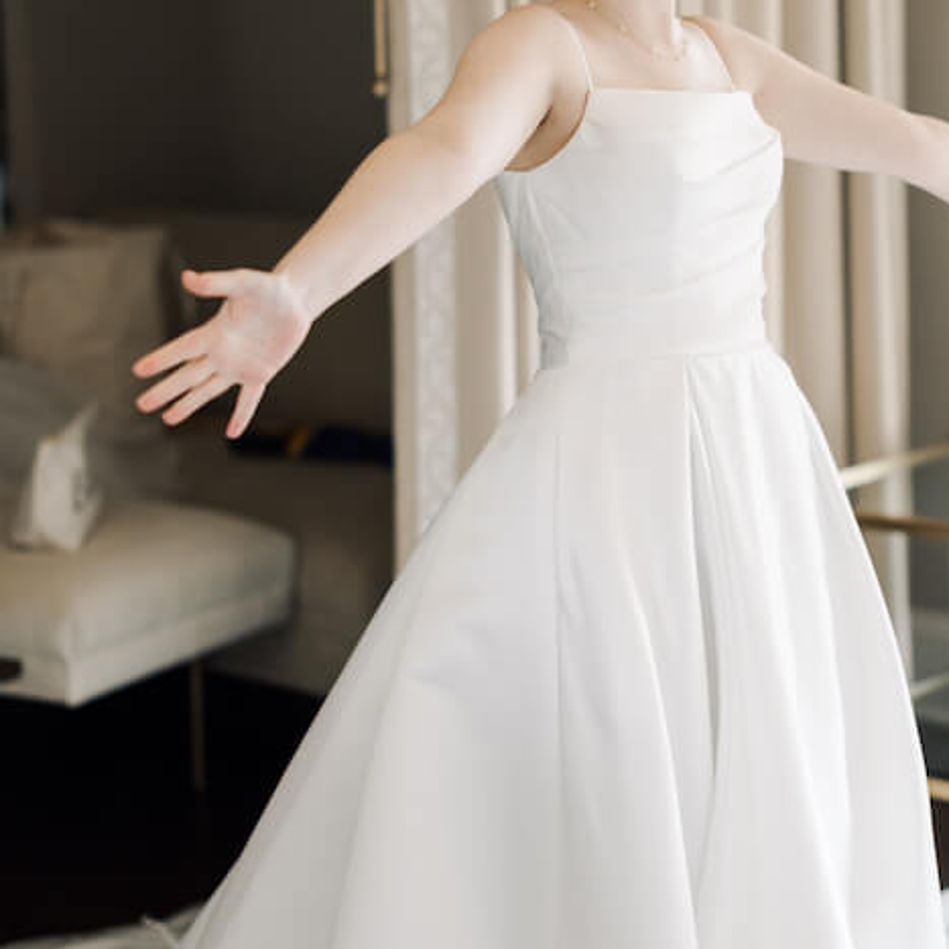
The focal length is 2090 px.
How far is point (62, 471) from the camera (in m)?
3.373
